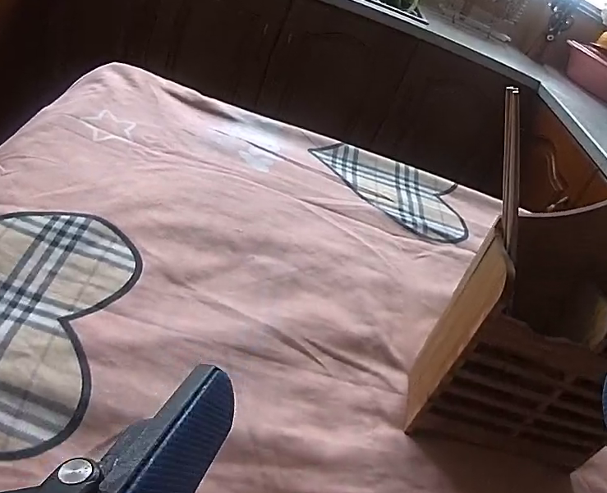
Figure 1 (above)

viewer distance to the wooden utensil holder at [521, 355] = 26.1 centimetres
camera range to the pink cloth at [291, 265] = 41.1 centimetres
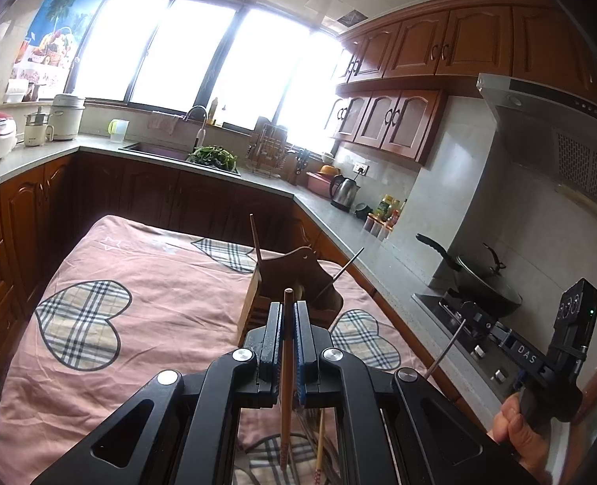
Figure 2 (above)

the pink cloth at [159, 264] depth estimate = 48.3 centimetres
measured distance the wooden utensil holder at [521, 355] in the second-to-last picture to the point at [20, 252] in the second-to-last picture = 33.5 centimetres
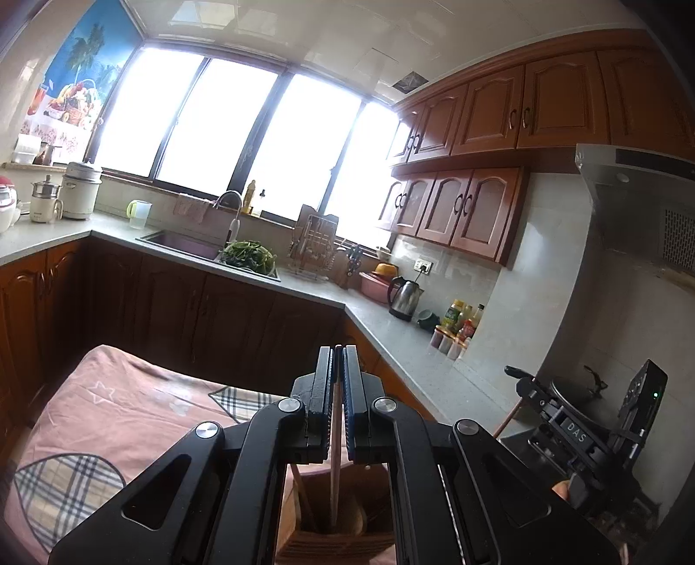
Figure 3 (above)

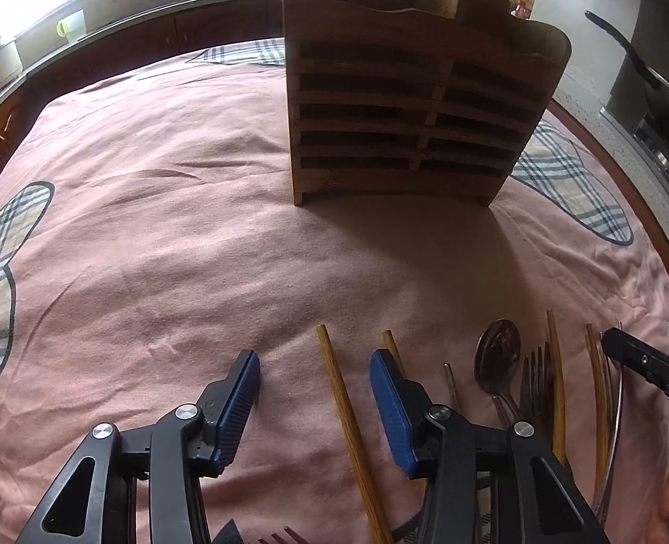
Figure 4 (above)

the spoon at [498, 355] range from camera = 11.9 centimetres
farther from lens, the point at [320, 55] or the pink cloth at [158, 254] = The pink cloth at [158, 254]
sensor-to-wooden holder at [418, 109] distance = 12.6 centimetres
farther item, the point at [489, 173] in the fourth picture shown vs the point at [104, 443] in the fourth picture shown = The point at [489, 173] in the fourth picture shown
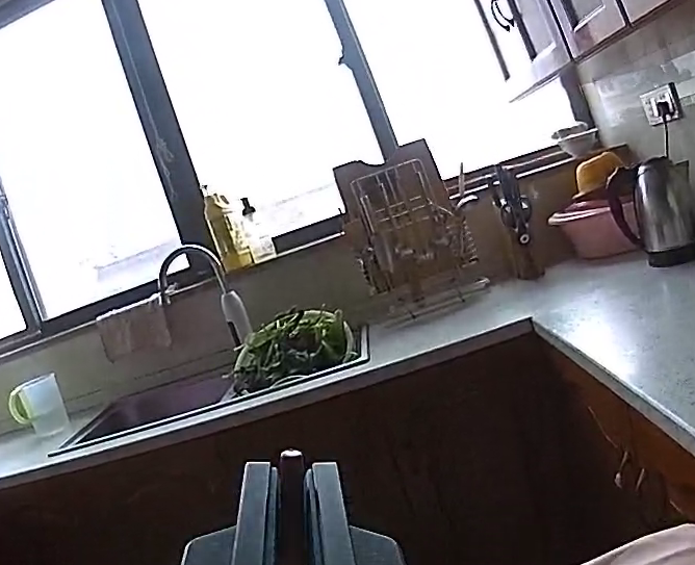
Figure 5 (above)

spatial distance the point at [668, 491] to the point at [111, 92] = 198.0 centimetres
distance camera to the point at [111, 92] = 200.2 centimetres
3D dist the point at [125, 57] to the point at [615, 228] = 160.4 centimetres
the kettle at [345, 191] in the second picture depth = 166.0 centimetres
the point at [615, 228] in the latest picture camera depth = 145.8 centimetres
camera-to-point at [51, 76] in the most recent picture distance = 199.8 centimetres
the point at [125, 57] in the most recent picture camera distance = 197.2 centimetres
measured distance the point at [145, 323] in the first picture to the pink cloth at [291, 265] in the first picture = 13.6 centimetres
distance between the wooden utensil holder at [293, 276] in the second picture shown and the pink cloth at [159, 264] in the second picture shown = 31.2 centimetres
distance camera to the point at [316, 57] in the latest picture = 198.6 centimetres
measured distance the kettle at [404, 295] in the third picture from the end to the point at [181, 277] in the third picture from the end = 120.5 centimetres
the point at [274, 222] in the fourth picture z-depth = 15.9 centimetres
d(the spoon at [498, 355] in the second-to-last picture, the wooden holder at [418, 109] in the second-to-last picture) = 12.1 centimetres
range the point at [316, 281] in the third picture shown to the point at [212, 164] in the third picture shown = 115.8 centimetres
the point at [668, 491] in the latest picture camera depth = 73.7 centimetres
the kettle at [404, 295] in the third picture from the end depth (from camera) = 152.8 centimetres
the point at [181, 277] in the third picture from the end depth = 113.0 centimetres
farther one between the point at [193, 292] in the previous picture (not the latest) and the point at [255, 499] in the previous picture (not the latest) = The point at [193, 292] in the previous picture (not the latest)
